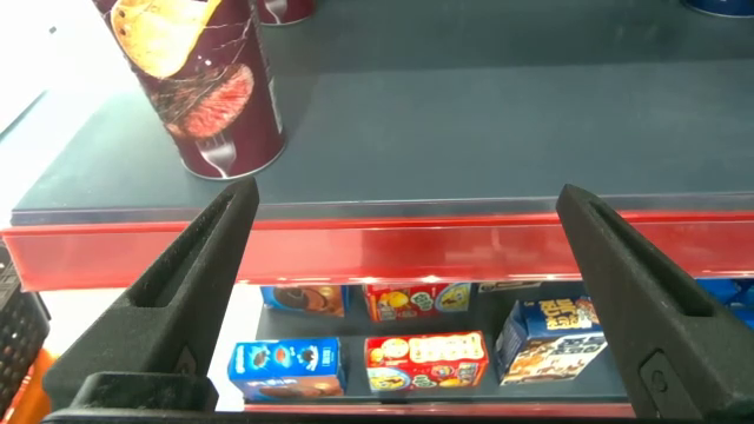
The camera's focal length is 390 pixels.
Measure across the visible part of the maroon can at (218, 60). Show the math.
True size ≈ 6.4 cm
Endpoints: (149, 99), (259, 39)
Size in the image = √((259 - 149)² + (99 - 39)²) = 125 px
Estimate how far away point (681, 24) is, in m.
0.33
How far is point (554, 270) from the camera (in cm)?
21.5
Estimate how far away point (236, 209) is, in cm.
10.9
